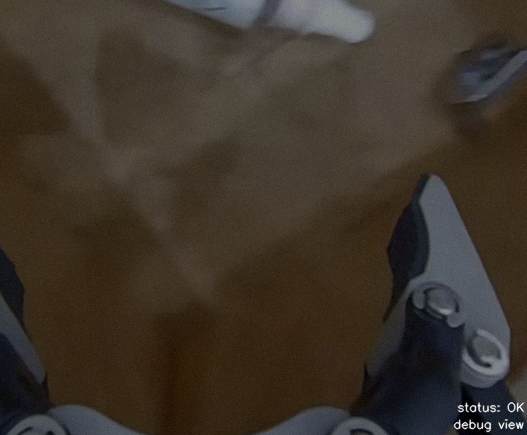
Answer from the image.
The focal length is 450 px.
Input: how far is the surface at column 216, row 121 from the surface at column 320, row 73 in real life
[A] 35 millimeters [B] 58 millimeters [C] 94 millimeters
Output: B
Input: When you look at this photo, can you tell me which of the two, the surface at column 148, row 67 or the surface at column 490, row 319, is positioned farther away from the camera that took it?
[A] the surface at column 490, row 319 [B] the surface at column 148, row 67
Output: B
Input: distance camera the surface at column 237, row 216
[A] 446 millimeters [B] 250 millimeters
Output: B
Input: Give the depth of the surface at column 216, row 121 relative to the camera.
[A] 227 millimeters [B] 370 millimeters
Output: A
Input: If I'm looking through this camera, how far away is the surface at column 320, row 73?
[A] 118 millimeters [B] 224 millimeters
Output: B
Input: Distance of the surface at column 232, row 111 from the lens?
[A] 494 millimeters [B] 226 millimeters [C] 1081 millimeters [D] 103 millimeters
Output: B
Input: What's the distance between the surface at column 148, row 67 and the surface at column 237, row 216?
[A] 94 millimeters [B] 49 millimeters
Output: A
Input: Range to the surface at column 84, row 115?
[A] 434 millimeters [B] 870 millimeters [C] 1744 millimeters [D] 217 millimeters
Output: D
